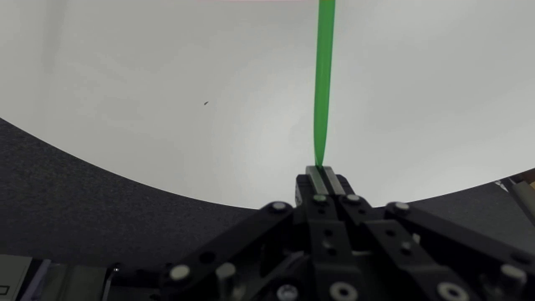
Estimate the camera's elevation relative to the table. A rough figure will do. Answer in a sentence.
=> The camera is at 29 centimeters.
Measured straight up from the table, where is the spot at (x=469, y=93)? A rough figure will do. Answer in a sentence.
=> Its height is 0 centimeters.
